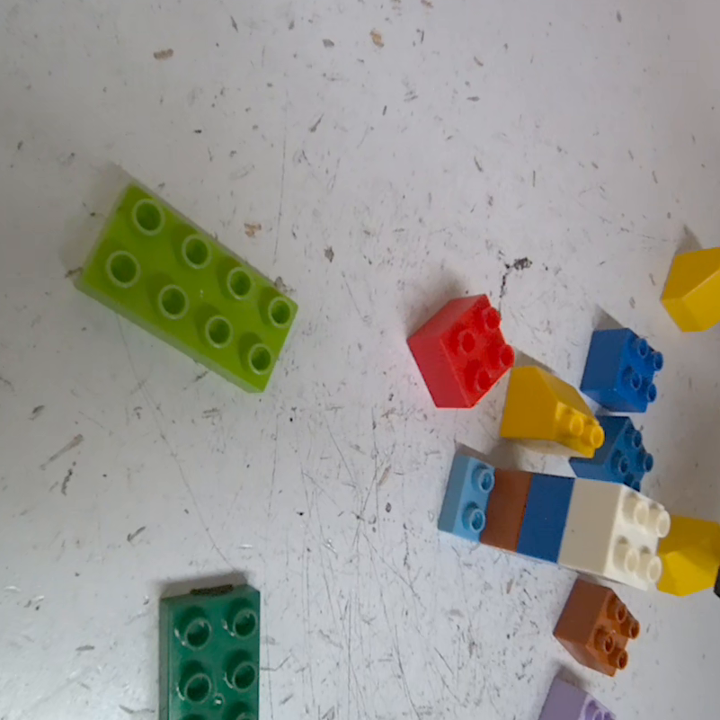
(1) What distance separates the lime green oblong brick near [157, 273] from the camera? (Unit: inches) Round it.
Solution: About 7 inches.
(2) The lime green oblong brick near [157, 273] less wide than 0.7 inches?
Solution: No
